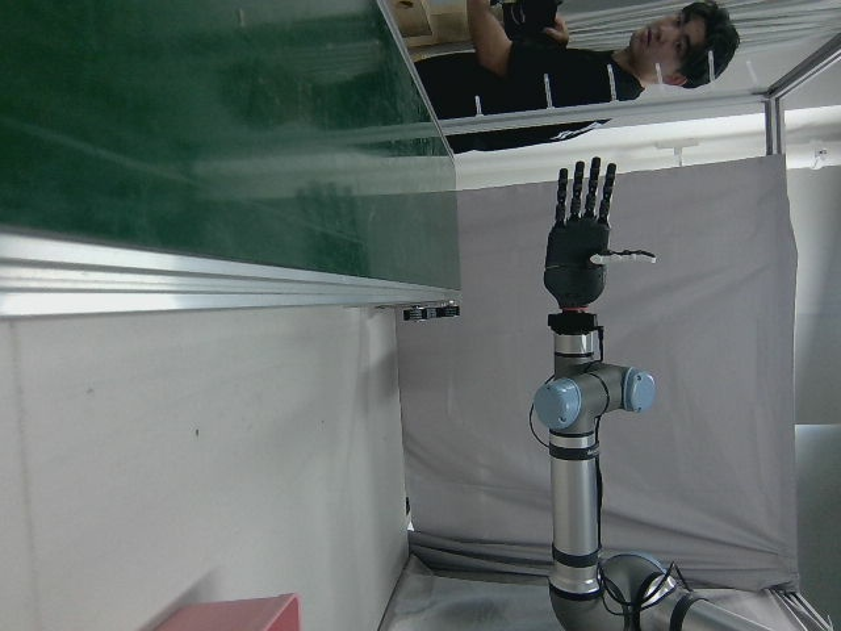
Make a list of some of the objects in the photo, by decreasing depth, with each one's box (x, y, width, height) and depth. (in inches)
1. gray curtain: [398, 156, 400, 434], 56.5 in
2. green chalkboard: [0, 0, 459, 288], 11.9 in

